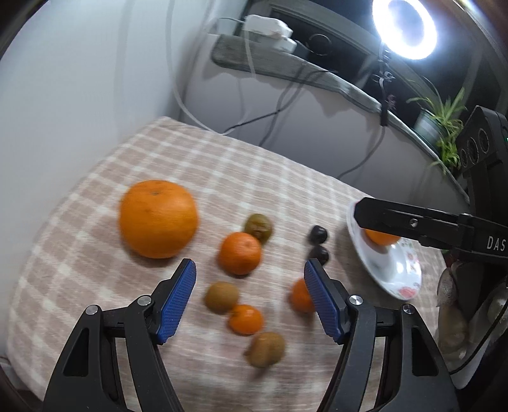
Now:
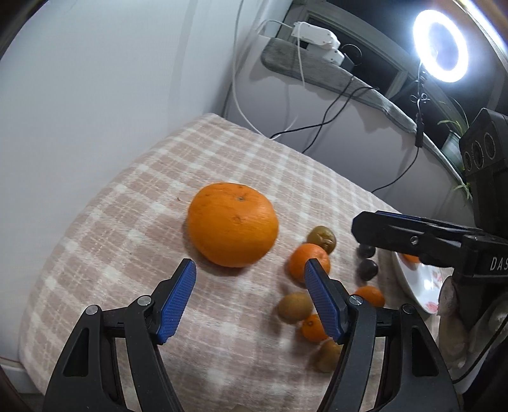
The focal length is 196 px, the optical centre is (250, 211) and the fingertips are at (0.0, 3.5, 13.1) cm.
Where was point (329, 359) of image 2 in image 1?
[257, 353]
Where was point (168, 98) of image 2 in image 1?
[113, 109]
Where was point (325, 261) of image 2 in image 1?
[254, 249]
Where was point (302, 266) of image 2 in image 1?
[228, 255]
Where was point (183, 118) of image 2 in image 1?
[134, 123]
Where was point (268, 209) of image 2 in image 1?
[183, 201]
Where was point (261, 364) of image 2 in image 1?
[186, 353]
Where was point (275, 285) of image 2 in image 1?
[204, 275]
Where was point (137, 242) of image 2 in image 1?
[84, 242]
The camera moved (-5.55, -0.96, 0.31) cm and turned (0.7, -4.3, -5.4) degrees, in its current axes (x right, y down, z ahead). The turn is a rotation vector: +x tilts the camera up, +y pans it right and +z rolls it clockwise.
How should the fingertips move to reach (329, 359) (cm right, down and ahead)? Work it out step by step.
Same point in image 1: (257, 353)
Lens distortion: too large to triangulate
Estimated depth ≈ 10.8 cm
Right of the camera ≈ 6.0 cm
Down from the camera ≈ 11.3 cm
Offset = (right, down, depth) − fingertips = (6.0, 11.3, 10.8) − (0.0, 3.5, 13.1) = (6.0, 7.8, -2.3) cm
If I closed now, would that point be between the fingertips? no
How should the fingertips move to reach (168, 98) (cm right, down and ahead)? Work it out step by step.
Same point in image 1: (113, 109)
Lens distortion: too large to triangulate
Estimated depth ≈ 20.6 cm
Right of the camera ≈ -10.6 cm
Down from the camera ≈ -14.6 cm
Offset = (right, down, depth) − fingertips = (-10.6, -14.6, 20.6) − (0.0, 3.5, 13.1) = (-10.6, -18.1, 7.5) cm
If I closed now, would that point be between the fingertips? no
